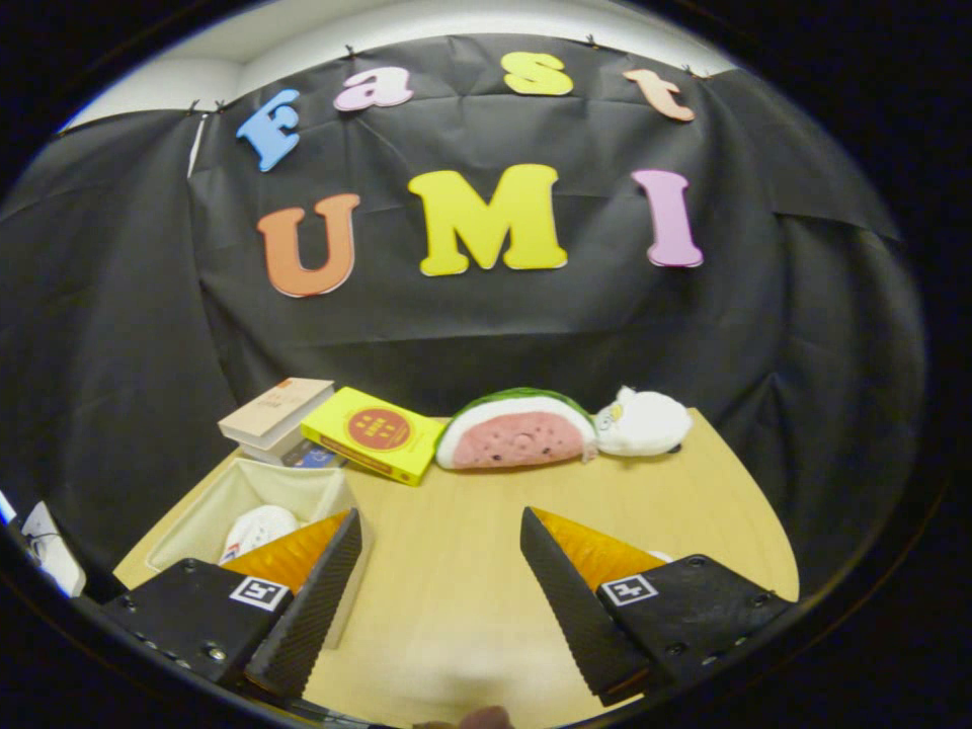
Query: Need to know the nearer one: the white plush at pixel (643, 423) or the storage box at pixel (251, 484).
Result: The storage box sits closer.
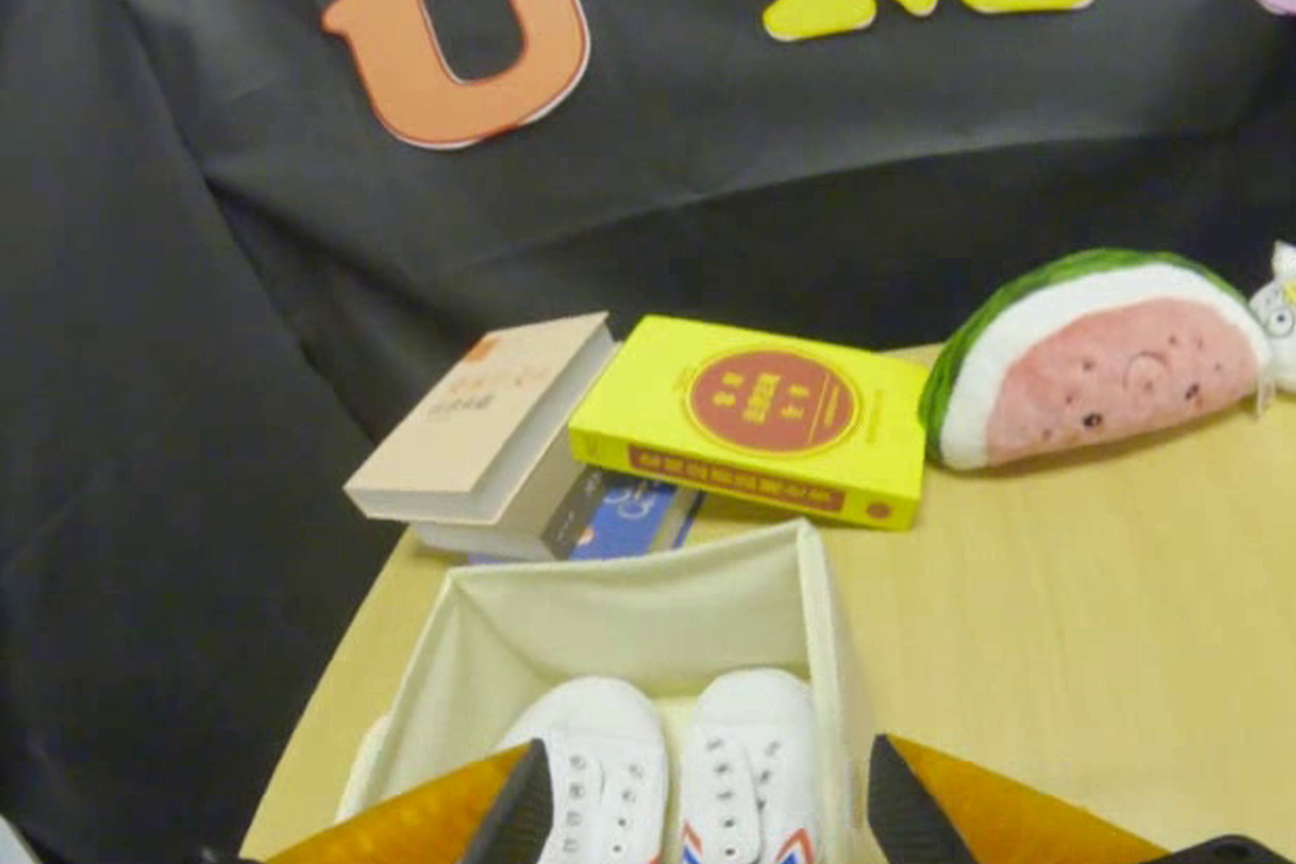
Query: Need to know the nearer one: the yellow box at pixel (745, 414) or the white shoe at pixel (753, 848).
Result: The white shoe sits closer.
